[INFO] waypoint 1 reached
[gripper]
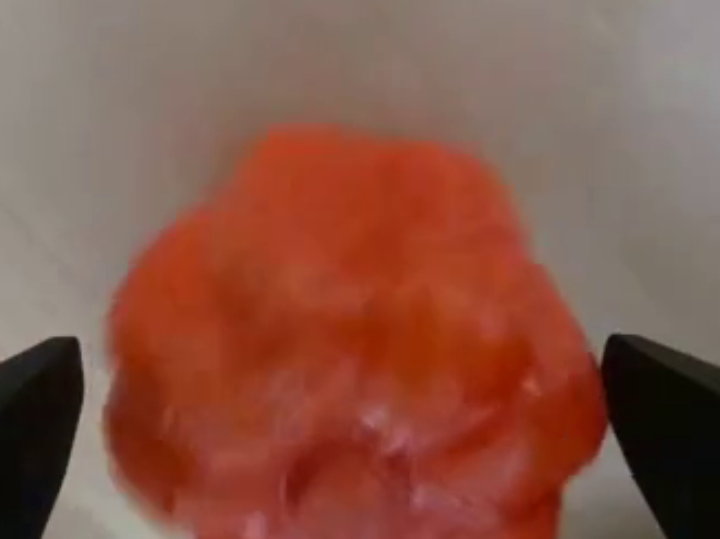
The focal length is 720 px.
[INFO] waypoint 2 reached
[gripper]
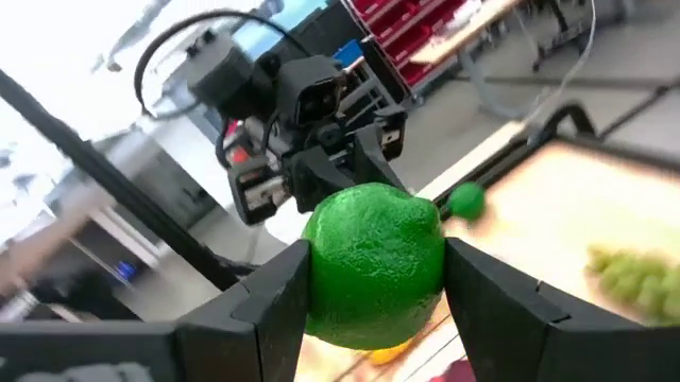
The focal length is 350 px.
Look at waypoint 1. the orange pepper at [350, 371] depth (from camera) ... 9 centimeters
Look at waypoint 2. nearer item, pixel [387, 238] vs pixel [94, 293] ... pixel [387, 238]
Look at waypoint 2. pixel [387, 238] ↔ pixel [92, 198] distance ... 583 centimeters
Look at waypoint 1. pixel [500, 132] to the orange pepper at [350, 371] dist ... 6 centimeters
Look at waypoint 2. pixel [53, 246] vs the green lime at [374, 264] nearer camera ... the green lime at [374, 264]
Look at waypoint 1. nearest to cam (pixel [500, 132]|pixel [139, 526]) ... pixel [500, 132]
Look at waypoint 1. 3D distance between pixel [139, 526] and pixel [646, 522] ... 12 centimeters
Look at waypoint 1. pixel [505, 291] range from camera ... 10 centimeters
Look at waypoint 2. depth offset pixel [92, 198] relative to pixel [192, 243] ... 406 centimeters
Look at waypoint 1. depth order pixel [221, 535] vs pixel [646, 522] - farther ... pixel [646, 522]
